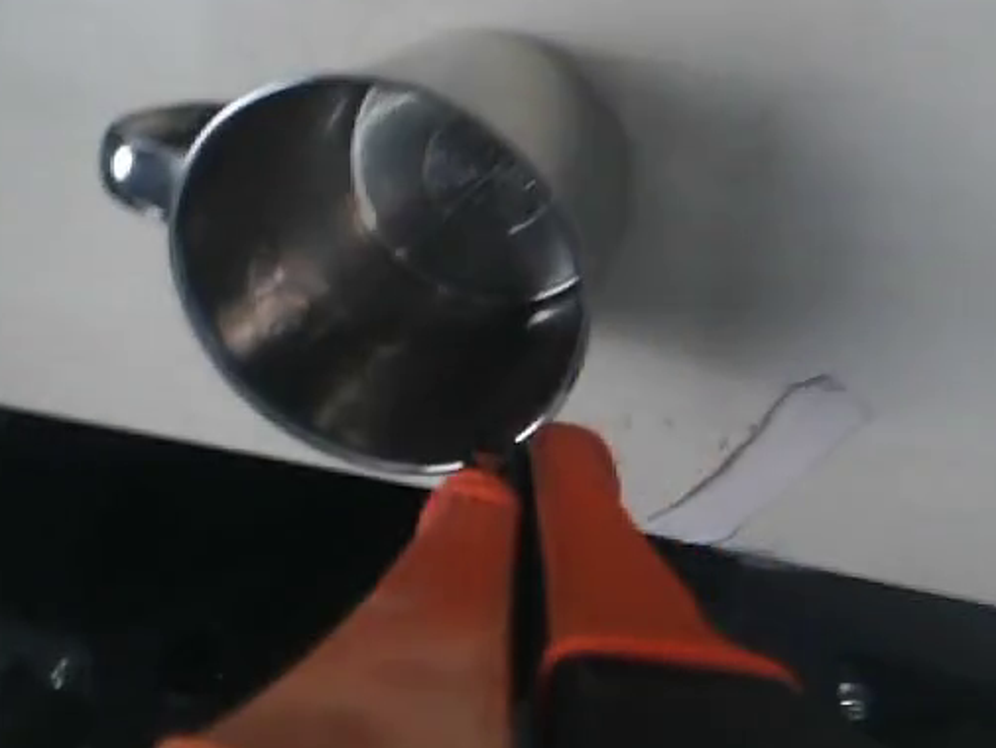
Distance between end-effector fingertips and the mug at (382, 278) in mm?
137 millimetres
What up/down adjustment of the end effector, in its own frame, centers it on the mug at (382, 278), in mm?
23 millimetres down
